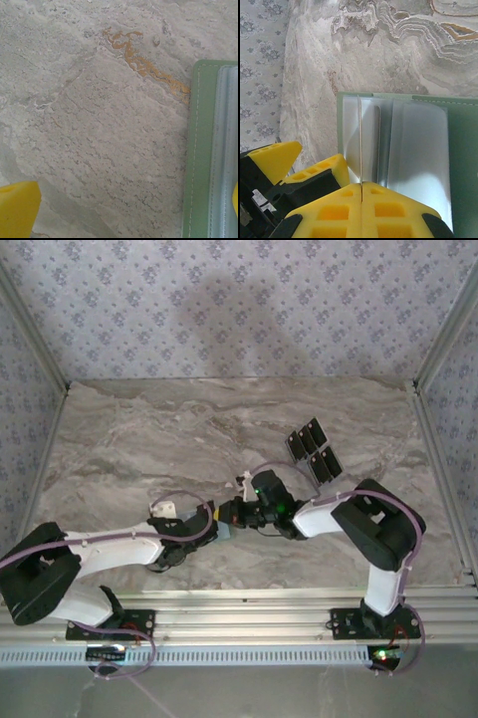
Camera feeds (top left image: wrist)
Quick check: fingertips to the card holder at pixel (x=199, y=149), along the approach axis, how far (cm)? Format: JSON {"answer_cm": 1.9}
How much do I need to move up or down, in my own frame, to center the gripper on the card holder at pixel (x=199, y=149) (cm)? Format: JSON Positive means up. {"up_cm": 1.2}
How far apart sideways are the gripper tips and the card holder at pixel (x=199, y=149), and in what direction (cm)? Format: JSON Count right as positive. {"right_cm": 3.4}
